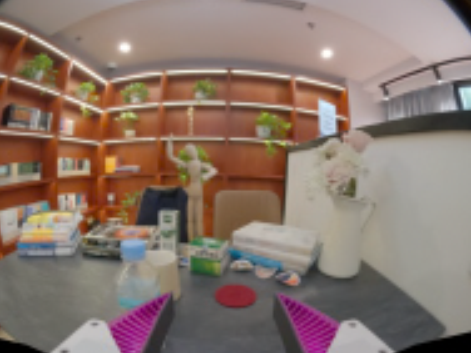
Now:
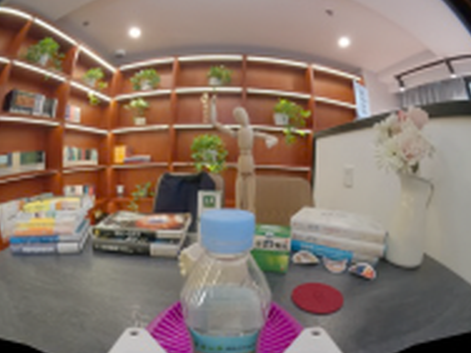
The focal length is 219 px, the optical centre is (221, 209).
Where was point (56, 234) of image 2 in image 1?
[54, 241]
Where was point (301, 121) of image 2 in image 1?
[283, 133]
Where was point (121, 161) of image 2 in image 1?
[112, 171]
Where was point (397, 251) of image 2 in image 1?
[328, 263]
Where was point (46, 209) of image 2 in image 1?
[46, 221]
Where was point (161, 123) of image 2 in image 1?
[149, 136]
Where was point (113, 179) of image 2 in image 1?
[104, 187]
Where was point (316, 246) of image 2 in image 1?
[253, 256]
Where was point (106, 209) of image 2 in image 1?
[98, 216]
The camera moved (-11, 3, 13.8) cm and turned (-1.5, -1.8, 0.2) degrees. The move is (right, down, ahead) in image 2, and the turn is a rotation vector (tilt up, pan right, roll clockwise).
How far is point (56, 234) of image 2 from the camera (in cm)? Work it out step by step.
In image 1: (54, 241)
Lens distortion: too large to triangulate
Estimated depth ~ 42.0 cm
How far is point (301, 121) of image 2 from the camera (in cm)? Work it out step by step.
In image 1: (283, 133)
Lens distortion: too large to triangulate
Estimated depth ~ 226.3 cm
